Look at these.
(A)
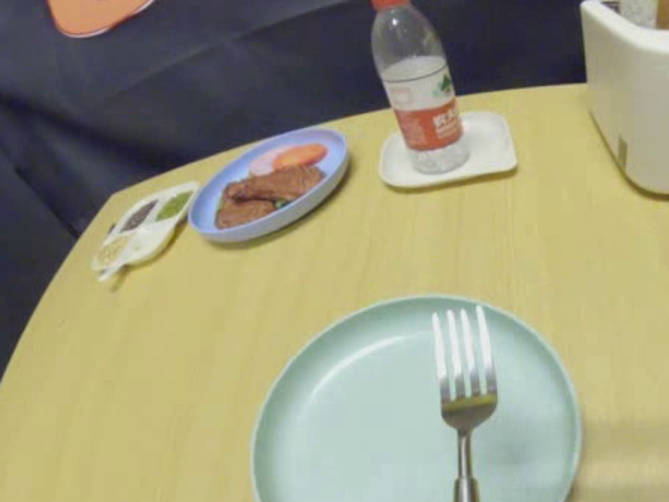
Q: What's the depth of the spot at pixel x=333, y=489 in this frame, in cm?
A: 25.8
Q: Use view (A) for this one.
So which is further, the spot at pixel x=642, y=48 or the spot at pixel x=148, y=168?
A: spot at pixel x=148, y=168
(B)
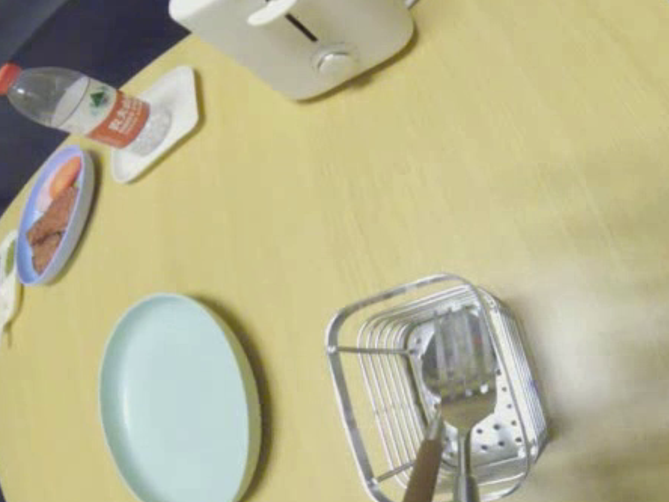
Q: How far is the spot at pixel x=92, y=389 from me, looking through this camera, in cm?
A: 46.9
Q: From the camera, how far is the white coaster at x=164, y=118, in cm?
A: 50.8
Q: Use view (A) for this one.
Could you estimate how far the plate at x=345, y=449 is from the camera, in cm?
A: 27.6
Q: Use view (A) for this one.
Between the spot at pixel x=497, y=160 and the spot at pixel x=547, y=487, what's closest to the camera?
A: spot at pixel x=547, y=487
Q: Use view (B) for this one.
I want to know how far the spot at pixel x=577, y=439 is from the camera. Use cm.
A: 22.4
